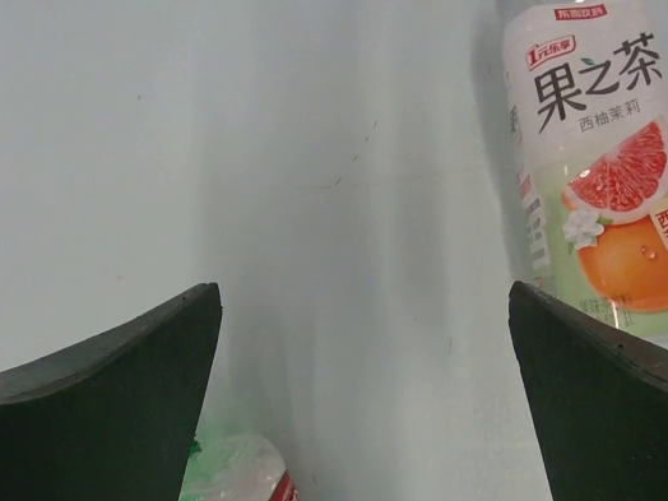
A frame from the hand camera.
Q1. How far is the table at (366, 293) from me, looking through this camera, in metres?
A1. 0.316 metres.

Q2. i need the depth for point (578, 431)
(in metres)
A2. 0.099 metres.

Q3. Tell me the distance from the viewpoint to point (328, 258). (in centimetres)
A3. 32.4 centimetres.

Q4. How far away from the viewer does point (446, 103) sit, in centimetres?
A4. 32.3 centimetres.

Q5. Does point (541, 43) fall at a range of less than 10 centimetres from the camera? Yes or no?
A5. No.

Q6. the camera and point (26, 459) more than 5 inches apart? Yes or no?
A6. No.

